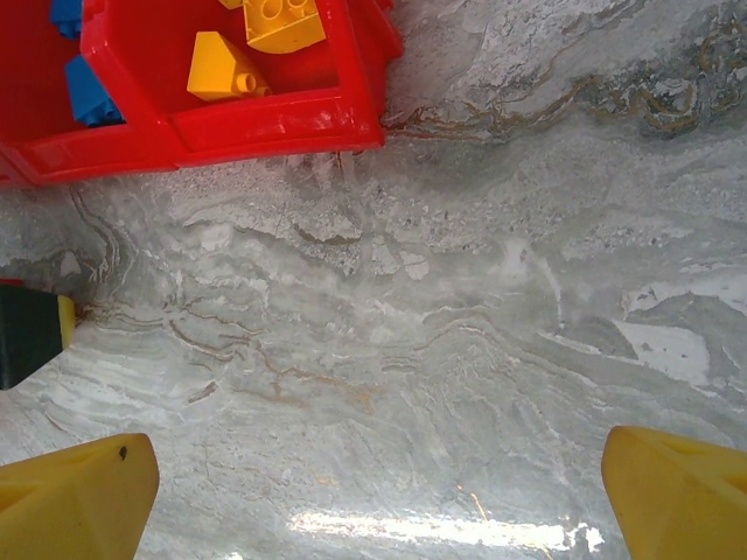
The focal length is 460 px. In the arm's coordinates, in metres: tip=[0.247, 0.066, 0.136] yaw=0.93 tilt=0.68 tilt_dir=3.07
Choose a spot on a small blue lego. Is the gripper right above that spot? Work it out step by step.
Small blue lego: pixel (95, 110)
Where the gripper would land: (486, 385)
Offset right in the picture ≈ -0.216 m
Offset up in the picture ≈ 0.159 m
Picture right, in the arm's axes = (cos(yaw), sin(yaw)) = (cos(0.93), sin(0.93)) = (0.598, 0.802)
Picture up, in the arm's axes = (-sin(yaw), cos(yaw)) = (-0.802, 0.598)
Move = offset right × picture right + offset up × picture up = -0.216 × (0.598, 0.802) + 0.159 × (-0.802, 0.598) = (-0.257, -0.078) m
Goal = tip + move = (0.247, 0.066) + (-0.257, -0.078) = (-0.010, -0.012) m
Length of the move = √((-0.257)² + (-0.078)²) = 0.269 m
Lined up (within 0.02 m)? 0.269 ≥ 0.02, so no
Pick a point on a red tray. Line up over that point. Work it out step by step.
Red tray: pixel (325, 107)
Where the gripper would land: (486, 385)
Offset right in the picture ≈ -0.055 m
Offset up in the picture ≈ 0.120 m
Picture right, in the arm's axes = (cos(yaw), sin(yaw)) = (cos(0.93), sin(0.93)) = (0.598, 0.802)
Picture up, in the arm's axes = (-sin(yaw), cos(yaw)) = (-0.802, 0.598)
Move = offset right × picture right + offset up × picture up = -0.055 × (0.598, 0.802) + 0.120 × (-0.802, 0.598) = (-0.129, 0.028) m
Goal = tip + move = (0.247, 0.066) + (-0.129, 0.028) = (0.118, 0.094) m
Length of the move = √((-0.129)² + 0.028²) = 0.132 m
Lined up to begin with (within 0.02 m)? 0.132 ≥ 0.02, so no
